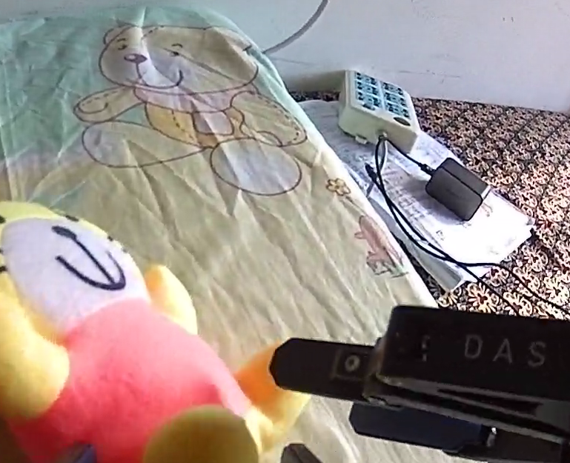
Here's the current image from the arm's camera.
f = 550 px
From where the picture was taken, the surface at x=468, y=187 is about 0.602 metres away.
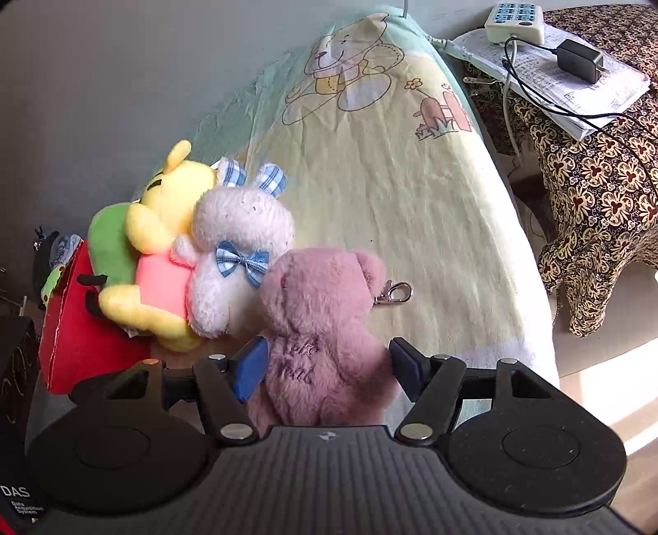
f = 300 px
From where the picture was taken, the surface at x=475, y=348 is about 0.142 metres away.
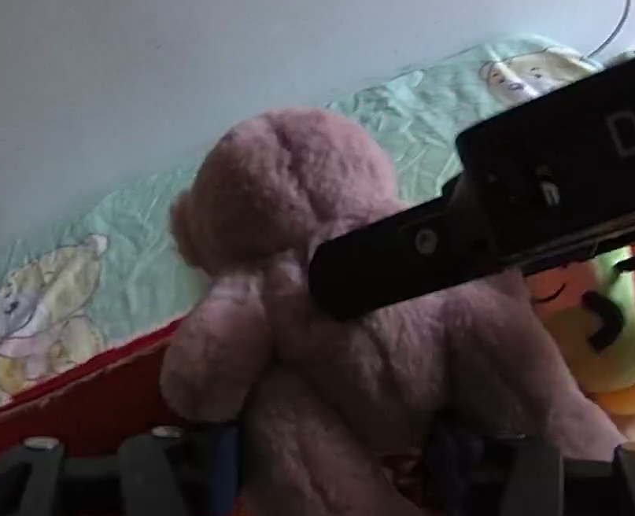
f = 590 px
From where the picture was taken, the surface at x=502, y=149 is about 0.080 metres away.
